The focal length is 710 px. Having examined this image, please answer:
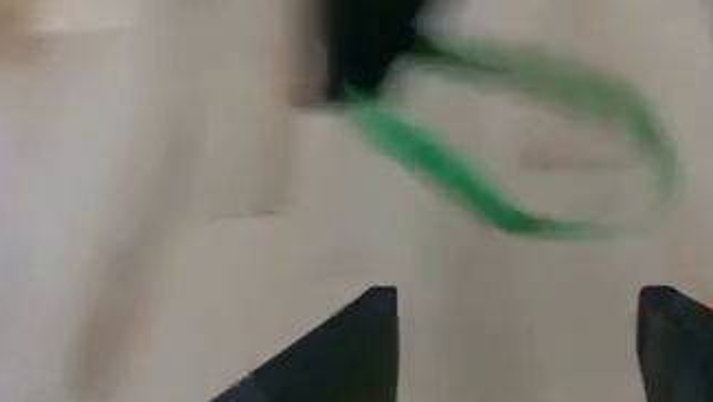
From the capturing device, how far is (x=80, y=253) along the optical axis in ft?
0.911

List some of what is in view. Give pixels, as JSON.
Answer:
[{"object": "green rubber band", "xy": [516, 141]}]

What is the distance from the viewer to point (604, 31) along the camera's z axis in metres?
0.297

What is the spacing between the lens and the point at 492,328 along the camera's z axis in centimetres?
23.1

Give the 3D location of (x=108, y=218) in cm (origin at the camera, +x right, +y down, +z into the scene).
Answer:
(-9.2, 0.7, 28.5)

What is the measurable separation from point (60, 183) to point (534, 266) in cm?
18.9

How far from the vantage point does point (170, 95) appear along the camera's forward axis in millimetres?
316

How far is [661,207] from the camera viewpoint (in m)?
0.244

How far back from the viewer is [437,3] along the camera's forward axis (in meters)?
0.120

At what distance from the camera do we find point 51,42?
0.348 m

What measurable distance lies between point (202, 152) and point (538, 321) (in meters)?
0.150

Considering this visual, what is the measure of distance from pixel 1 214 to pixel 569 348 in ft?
0.723

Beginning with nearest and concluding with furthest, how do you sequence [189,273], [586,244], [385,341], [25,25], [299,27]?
[385,341], [586,244], [189,273], [299,27], [25,25]

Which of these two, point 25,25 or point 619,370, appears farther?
point 25,25

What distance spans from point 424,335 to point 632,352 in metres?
0.068

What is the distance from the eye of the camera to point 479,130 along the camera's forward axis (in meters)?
0.278

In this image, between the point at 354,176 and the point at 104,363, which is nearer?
the point at 104,363

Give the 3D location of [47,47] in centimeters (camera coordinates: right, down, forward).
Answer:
(-14.0, -7.1, 34.6)
